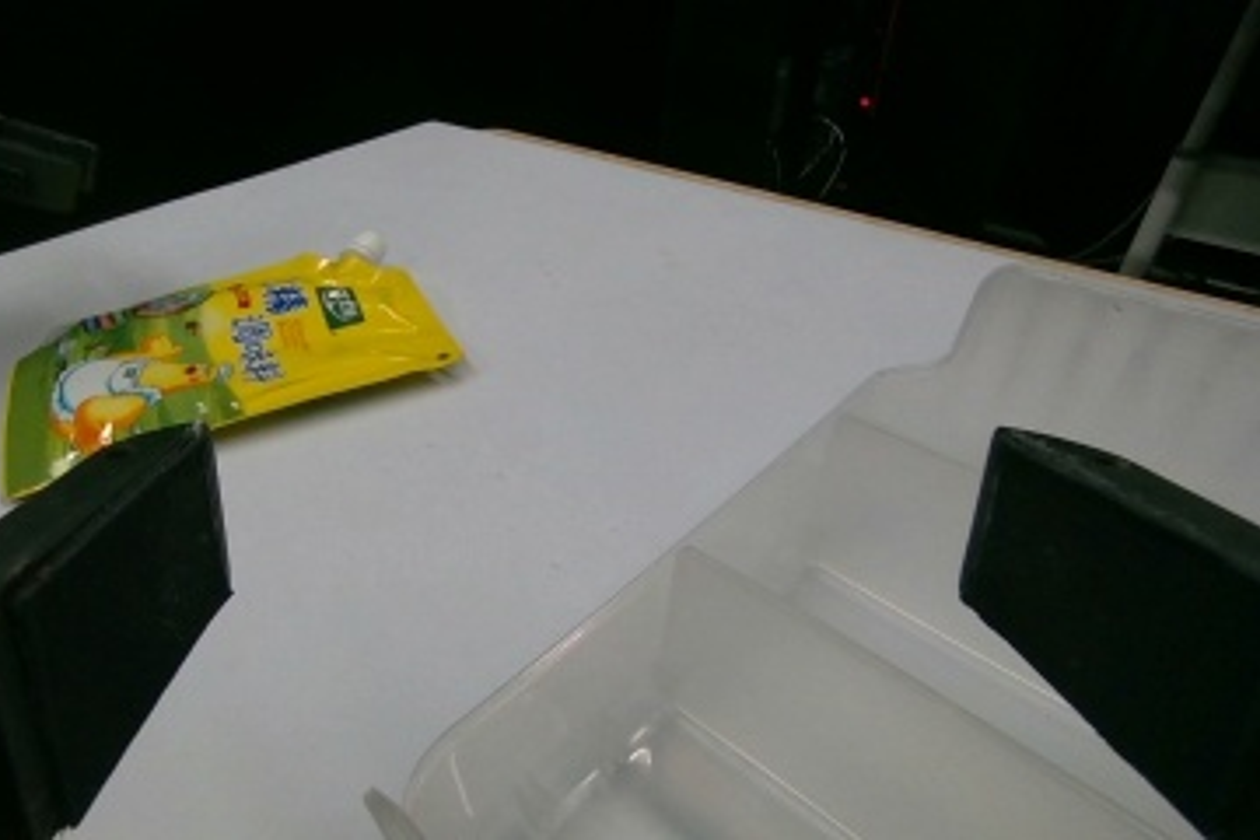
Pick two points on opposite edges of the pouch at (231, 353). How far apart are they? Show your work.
Actual span ≈ 20.7 cm
Endpoints: (1, 425), (425, 294)
Span in the image = √((425 − 1)² + (425 − 294)²) = 444 px
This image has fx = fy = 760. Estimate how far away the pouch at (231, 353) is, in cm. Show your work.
Depth = focal length × actual span ÷ span in the image = 760 × 20.7 ÷ 444 = 35.4 cm
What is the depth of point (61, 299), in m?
0.47
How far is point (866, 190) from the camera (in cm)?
188.5
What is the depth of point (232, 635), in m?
0.25
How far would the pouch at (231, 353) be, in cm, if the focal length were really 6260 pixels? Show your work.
Depth = focal length × actual span ÷ span in the image = 6260 × 20.7 ÷ 444 = 291.9 cm
